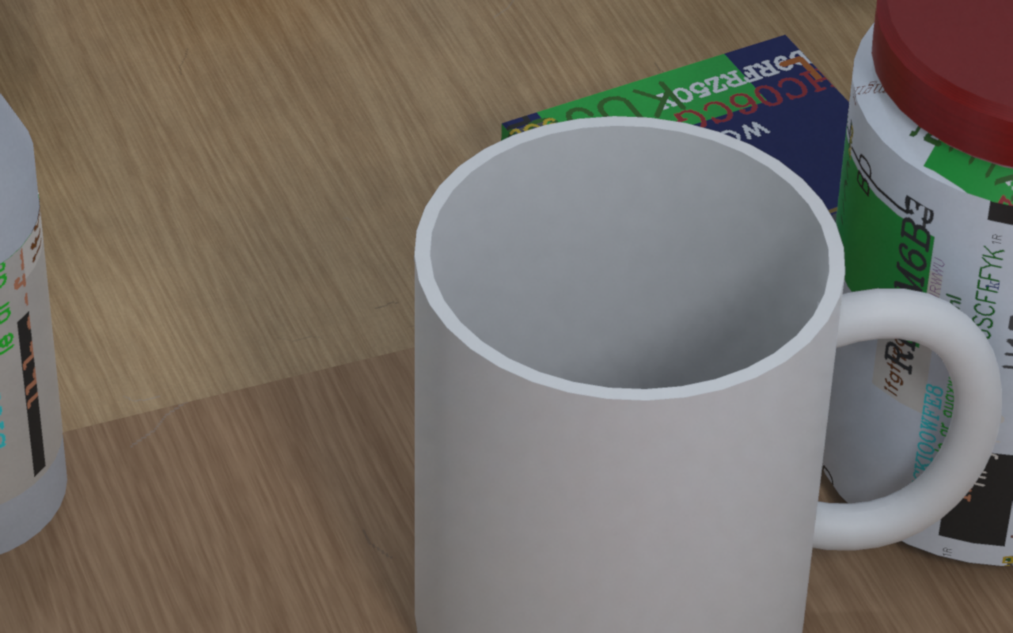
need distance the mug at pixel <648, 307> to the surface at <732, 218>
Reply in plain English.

Roughly 1.4 in.

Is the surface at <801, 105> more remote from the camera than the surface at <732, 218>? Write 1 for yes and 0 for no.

1

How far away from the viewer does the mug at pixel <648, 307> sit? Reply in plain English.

Roughly 27.5 in.

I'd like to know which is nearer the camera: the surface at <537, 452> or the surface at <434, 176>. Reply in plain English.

That would be the surface at <537, 452>.

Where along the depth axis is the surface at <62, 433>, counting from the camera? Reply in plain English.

About 29.3 in.

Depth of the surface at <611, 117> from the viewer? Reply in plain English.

About 26.3 in from the camera.

